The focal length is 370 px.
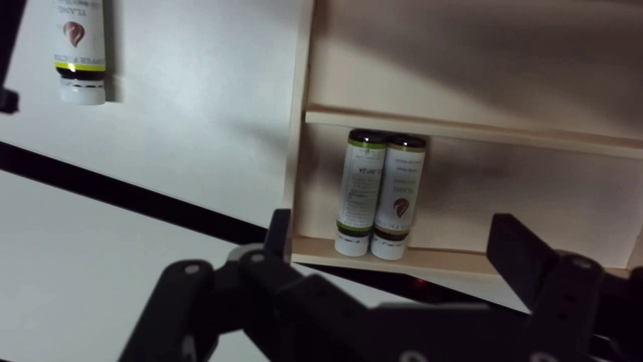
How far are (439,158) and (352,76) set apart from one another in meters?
0.078

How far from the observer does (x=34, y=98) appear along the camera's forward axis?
0.746ft

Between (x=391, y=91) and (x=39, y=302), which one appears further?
(x=39, y=302)

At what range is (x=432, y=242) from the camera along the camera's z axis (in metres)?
0.262

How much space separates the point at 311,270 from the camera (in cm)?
26.8

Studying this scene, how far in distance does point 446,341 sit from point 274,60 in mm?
186

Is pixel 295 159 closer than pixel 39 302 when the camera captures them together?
Yes

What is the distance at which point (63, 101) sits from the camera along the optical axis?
0.229m

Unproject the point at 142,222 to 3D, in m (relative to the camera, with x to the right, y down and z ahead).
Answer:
(-0.125, 0.028, 0.255)

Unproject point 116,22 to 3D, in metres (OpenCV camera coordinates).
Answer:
(-0.120, -0.093, 0.215)

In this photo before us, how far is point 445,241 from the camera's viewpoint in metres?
0.262

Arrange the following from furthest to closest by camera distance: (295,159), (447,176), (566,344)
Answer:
1. (447,176)
2. (295,159)
3. (566,344)

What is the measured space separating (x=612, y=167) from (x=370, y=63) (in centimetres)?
17.6

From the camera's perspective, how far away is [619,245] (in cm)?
26.4

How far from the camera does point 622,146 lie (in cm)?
23.3

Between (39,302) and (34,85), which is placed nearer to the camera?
(34,85)

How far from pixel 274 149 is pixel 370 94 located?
7.1cm

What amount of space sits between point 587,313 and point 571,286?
0.011 meters

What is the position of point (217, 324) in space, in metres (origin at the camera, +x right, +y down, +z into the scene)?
(-0.032, 0.043, 0.113)

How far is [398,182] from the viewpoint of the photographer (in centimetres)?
22.3

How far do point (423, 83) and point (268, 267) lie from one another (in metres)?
0.165

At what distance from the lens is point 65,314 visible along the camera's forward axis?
277 mm

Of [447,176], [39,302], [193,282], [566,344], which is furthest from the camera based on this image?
[39,302]
